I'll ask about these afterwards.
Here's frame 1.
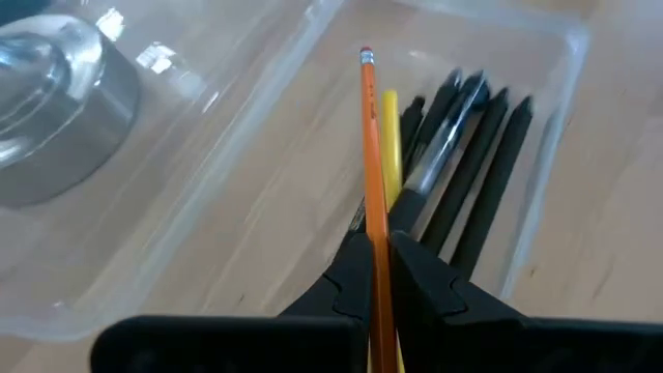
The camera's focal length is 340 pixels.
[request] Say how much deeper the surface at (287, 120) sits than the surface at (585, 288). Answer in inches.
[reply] 2.3 inches.
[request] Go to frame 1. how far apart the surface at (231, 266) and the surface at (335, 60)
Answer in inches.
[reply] 5.3 inches.
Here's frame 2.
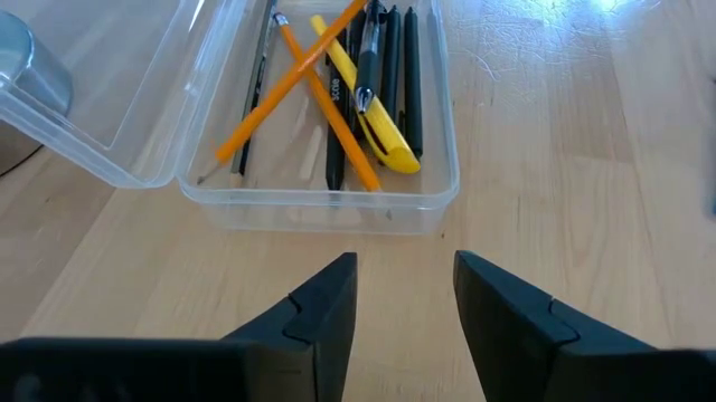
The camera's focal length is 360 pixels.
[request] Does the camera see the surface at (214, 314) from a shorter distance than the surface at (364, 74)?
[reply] Yes.
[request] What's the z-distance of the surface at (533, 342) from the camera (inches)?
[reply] 2.4 inches.
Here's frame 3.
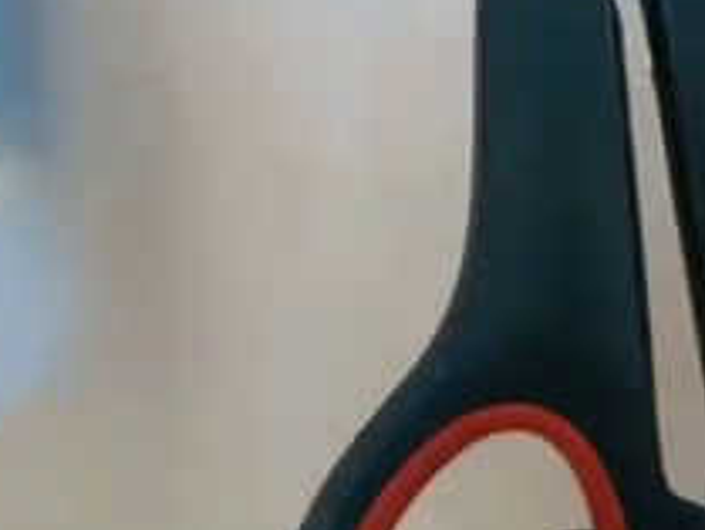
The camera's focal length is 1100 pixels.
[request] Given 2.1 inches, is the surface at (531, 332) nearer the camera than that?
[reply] No.
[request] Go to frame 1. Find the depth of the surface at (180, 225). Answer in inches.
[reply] 6.8 inches.
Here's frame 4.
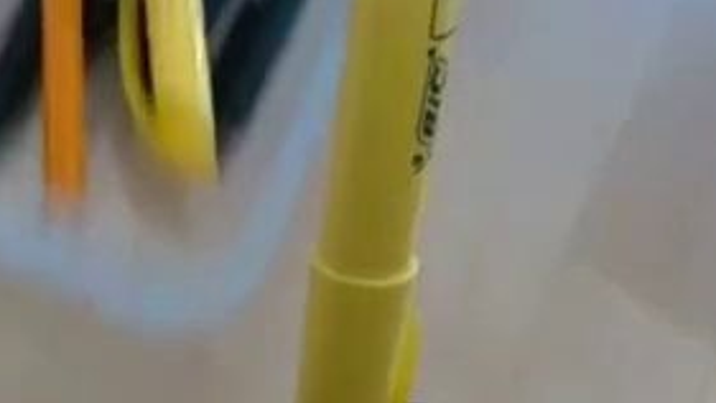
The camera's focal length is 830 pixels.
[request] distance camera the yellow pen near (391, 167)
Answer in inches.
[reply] 3.6 inches.
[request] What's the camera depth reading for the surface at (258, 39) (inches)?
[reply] 7.0 inches.
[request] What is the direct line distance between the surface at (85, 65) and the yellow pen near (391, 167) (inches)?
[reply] 3.9 inches.
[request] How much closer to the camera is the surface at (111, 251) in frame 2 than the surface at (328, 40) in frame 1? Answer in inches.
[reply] 1.7 inches.
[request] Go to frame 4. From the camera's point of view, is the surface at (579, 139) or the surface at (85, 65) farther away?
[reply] The surface at (579, 139).
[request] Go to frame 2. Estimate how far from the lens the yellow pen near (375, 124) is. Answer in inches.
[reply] 7.5 inches.
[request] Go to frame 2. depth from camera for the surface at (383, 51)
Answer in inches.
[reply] 9.3 inches.
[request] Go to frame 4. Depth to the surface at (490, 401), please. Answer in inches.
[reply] 6.9 inches.
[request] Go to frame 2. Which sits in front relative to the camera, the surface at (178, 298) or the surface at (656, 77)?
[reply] The surface at (178, 298).
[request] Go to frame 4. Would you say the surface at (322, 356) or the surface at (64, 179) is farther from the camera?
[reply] The surface at (64, 179).
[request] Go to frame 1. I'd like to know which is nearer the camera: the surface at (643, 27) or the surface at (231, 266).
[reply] The surface at (231, 266).
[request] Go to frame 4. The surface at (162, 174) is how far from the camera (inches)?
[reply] 6.6 inches.
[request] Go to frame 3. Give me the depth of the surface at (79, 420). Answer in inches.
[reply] 7.3 inches.
